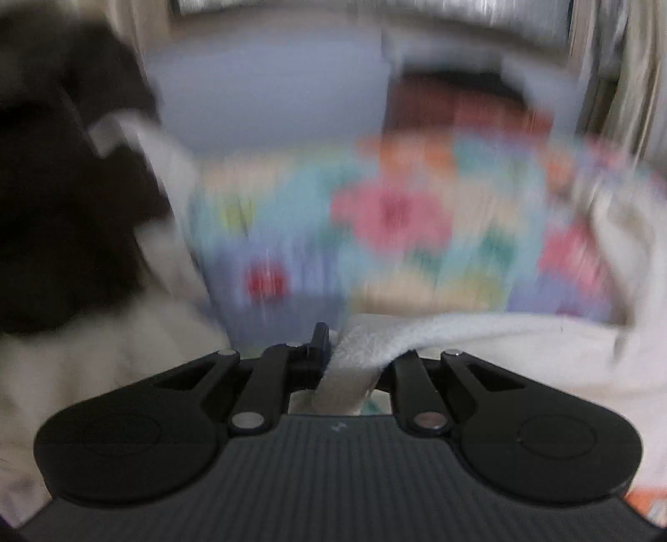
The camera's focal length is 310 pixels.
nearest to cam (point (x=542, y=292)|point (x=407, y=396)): point (x=407, y=396)
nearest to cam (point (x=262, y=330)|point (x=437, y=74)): point (x=262, y=330)
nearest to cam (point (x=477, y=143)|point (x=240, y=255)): point (x=240, y=255)
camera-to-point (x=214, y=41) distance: 56 cm
